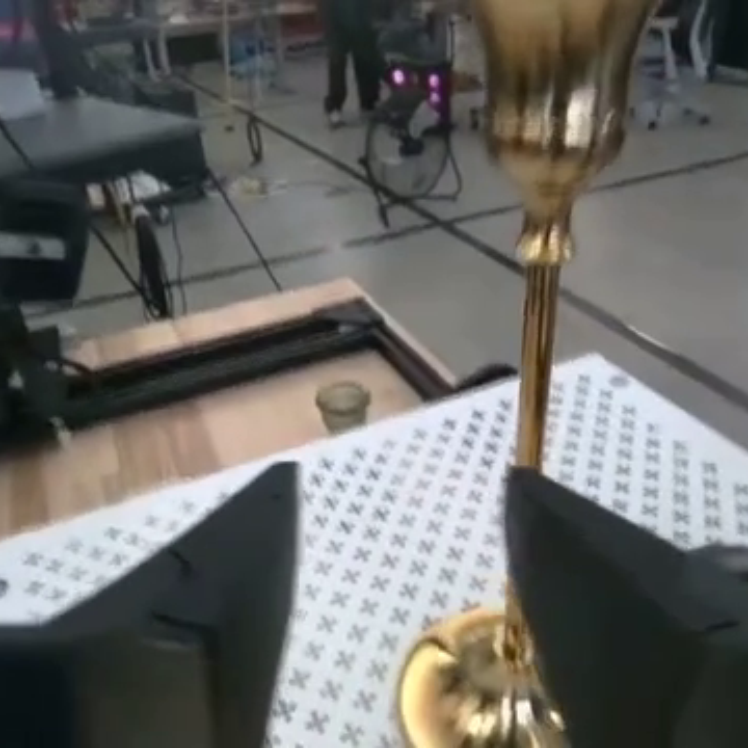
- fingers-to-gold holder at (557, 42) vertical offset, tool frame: up: 6 centimeters
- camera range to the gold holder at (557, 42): 8 centimeters
